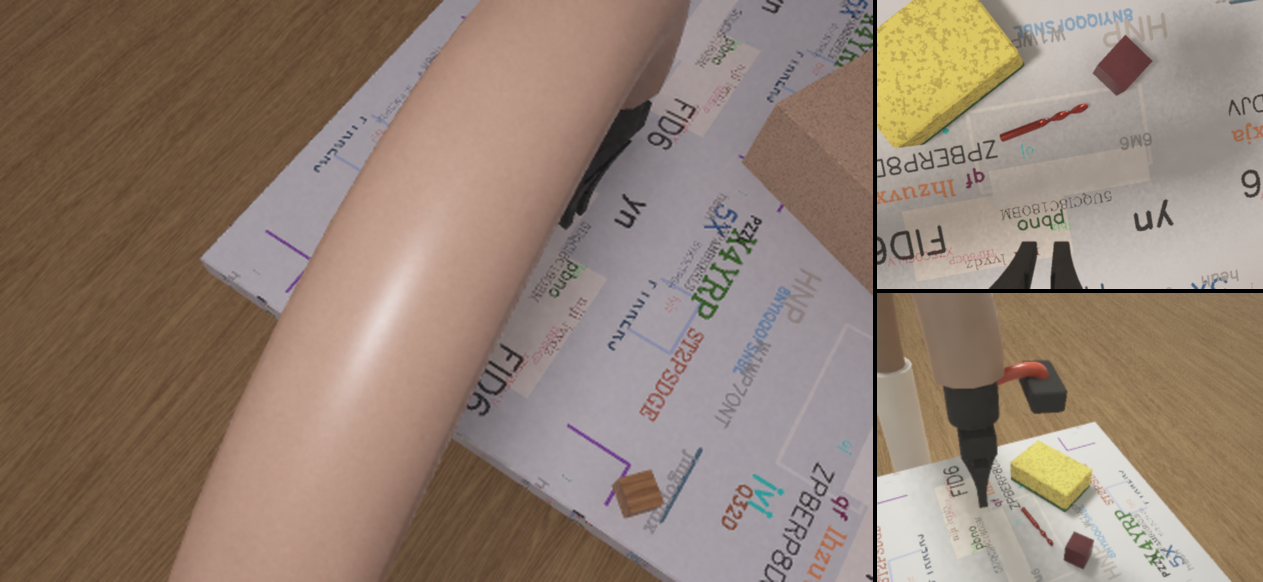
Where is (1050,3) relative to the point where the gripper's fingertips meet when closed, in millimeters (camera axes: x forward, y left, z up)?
(73, 3, 172)

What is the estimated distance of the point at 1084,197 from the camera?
23.4 centimetres

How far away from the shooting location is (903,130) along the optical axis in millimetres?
187

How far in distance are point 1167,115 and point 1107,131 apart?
52 mm

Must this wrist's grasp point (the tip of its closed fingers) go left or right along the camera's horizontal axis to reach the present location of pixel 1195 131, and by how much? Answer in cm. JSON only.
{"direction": "right", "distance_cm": 12.0}

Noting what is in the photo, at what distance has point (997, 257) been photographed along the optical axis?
234 mm

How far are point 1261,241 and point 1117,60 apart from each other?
0.667 feet

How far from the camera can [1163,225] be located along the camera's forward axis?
23.8 centimetres

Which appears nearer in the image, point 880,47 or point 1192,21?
point 880,47

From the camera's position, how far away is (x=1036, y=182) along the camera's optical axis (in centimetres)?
23.2

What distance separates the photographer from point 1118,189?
0.771ft

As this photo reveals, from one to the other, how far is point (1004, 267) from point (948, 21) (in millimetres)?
195

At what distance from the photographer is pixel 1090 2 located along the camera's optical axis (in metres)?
0.23

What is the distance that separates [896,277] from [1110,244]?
0.603ft

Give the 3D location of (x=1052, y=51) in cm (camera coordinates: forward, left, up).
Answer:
(22.6, 1.5, 7.6)

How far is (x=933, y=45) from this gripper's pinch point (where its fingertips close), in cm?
15.1

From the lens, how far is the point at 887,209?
0.23 m

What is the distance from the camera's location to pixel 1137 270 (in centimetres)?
24.0

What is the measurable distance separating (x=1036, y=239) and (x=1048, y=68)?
0.473 ft

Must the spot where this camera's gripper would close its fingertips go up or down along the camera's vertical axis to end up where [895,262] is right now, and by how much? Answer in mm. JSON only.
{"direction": "down", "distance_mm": 41}

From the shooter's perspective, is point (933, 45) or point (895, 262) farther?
point (895, 262)

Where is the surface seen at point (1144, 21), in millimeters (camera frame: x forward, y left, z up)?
(227, -61, 101)

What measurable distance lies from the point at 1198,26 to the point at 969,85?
0.19m

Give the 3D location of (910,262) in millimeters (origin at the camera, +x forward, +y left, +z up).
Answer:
(232, 134, -100)
